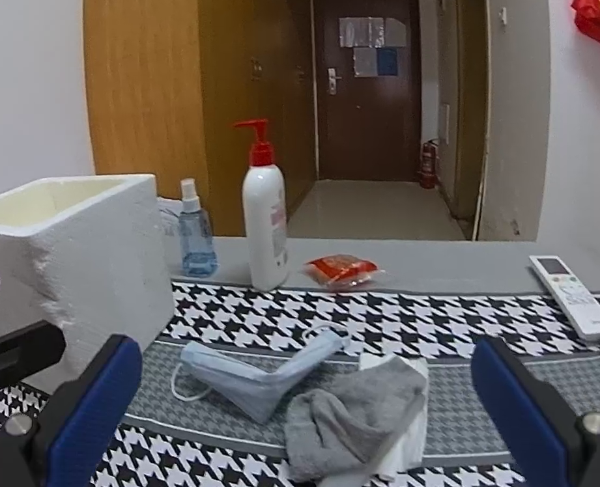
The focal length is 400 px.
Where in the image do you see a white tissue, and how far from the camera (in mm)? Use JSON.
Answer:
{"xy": [410, 445], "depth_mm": 245}

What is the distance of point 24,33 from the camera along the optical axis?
1.07 meters

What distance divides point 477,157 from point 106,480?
9.295ft

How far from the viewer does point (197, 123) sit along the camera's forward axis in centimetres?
147.2

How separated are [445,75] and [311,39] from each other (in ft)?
4.39

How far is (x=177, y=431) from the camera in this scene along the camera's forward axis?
0.27 meters

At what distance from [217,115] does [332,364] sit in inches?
57.20

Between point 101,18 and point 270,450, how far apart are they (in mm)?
1768

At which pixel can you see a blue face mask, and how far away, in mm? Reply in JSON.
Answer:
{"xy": [260, 377], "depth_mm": 271}

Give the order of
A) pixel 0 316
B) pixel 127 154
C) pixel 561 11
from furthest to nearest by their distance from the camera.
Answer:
1. pixel 127 154
2. pixel 561 11
3. pixel 0 316

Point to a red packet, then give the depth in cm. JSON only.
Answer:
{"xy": [341, 271], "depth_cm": 46.7}

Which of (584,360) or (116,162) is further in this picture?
(116,162)

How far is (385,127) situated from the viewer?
3719 mm

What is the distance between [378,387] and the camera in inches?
10.82

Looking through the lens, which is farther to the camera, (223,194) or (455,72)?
(455,72)

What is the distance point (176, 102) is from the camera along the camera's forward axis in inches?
57.19

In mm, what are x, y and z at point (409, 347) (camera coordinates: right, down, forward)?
(103, 100, 360)

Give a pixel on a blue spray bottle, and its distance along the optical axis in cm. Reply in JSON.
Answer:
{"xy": [196, 240], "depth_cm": 50.8}

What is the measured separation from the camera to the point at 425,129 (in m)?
3.65

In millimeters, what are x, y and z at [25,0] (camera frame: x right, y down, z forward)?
(-1048, -896, 1026)

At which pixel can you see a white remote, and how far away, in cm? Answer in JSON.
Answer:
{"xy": [572, 295], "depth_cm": 37.2}

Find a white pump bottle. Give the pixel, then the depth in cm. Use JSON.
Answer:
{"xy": [266, 230], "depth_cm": 45.0}

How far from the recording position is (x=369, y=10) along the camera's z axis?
3.31 meters
